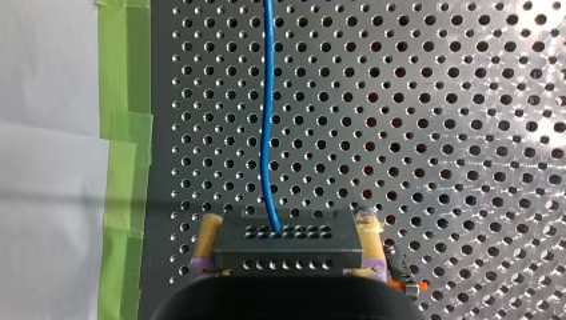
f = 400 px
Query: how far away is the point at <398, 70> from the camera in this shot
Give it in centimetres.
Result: 32.9 centimetres.
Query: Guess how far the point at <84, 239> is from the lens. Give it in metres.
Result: It's about 0.384 metres away.
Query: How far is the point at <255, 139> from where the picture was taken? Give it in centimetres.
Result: It's roughly 35.0 centimetres from the lens.
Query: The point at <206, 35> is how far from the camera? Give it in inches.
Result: It's 13.6 inches away.
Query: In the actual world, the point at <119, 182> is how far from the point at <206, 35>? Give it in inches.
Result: Approximately 6.1 inches.
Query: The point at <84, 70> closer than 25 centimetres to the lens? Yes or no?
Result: no
